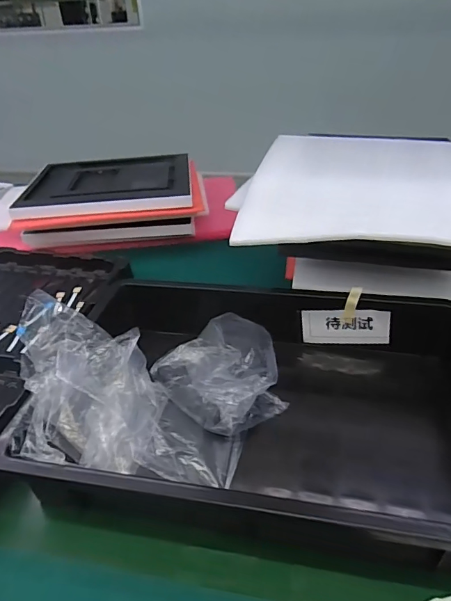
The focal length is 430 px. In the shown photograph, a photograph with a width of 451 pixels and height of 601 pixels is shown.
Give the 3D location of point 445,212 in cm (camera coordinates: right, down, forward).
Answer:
(23.0, -9.2, 45.1)

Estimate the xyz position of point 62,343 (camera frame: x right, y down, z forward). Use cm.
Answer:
(-16.8, 4.5, 44.3)

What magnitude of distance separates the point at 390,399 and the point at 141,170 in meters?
0.59

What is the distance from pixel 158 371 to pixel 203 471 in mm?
131

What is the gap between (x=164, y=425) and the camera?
43.2cm

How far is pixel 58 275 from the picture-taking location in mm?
673

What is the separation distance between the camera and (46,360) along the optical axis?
0.43m

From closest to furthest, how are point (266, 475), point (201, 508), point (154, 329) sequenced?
point (201, 508)
point (266, 475)
point (154, 329)

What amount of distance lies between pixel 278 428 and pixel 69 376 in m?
0.22

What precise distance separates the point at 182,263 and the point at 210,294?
12.7 centimetres

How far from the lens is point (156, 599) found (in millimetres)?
331

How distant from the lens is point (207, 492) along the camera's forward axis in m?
0.38

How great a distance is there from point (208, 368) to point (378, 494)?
0.21 m

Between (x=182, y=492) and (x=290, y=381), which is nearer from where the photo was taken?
(x=182, y=492)

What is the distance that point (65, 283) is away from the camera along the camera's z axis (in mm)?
655

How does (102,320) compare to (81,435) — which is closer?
(81,435)

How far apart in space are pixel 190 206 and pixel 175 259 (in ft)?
0.30

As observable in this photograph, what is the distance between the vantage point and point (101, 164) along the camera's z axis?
0.88 meters

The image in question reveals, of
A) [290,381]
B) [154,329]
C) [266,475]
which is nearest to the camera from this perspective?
[266,475]

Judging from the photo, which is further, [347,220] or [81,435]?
[347,220]

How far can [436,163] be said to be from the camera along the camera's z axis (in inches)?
22.17

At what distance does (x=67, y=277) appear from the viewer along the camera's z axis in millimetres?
671

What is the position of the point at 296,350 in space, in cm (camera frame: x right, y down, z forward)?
(9.2, 6.5, 55.8)
